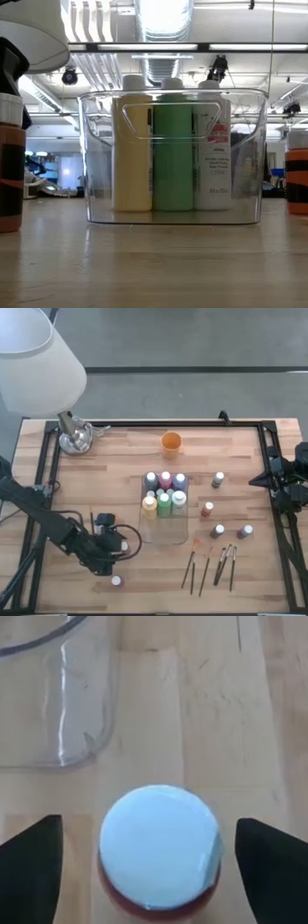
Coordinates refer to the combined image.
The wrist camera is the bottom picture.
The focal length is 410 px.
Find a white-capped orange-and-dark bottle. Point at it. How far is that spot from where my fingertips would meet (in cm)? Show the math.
Where the fingertips would meet: at (151, 834), depth ≈ 11.0 cm
White-capped orange-and-dark bottle: at (157, 846), depth ≈ 9.0 cm
Ahead = object depth − fingertip depth = 9.0 − 11.0 = -2.0 cm
Right of the fingertips ≈ -0.1 cm
Down from the fingertips ≈ -0.1 cm
Straight-line distance = √(ahead² + right² + down²) = √((-2.0)² + (-0.1)² + (-0.1)²) = 2.0 cm
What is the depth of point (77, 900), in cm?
18.2
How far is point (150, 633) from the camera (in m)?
0.232
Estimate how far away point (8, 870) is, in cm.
7.5
